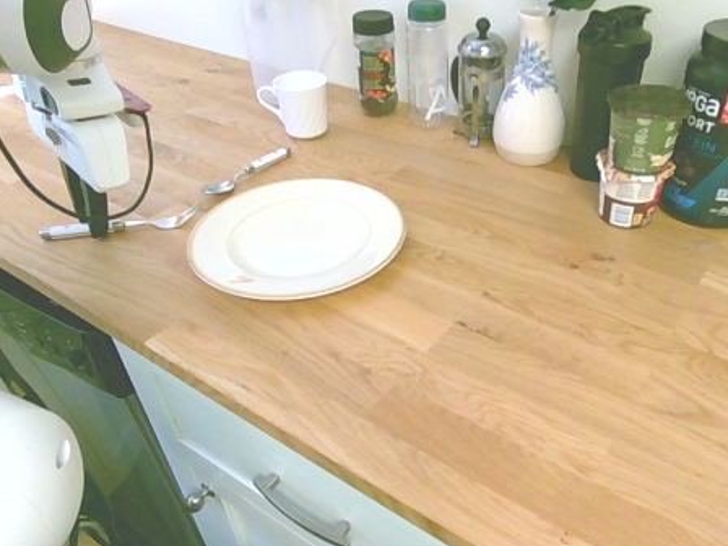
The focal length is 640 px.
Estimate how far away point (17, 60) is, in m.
0.567
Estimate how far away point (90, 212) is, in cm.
75.5
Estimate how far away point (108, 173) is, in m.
0.681
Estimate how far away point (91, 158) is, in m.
0.664
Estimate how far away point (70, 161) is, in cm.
71.5
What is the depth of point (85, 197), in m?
0.746
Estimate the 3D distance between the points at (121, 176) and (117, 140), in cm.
3.9
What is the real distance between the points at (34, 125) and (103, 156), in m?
0.176
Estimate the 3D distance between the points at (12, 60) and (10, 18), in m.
0.039
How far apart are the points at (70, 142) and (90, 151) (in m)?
0.052
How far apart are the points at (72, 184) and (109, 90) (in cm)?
17.0
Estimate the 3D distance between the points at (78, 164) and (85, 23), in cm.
15.6
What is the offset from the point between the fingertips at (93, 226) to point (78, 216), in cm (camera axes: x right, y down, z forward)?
-1.8, -1.2, -0.1
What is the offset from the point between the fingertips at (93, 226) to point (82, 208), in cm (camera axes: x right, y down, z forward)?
-1.3, -2.2, -0.2
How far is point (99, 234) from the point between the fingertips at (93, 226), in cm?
2.8
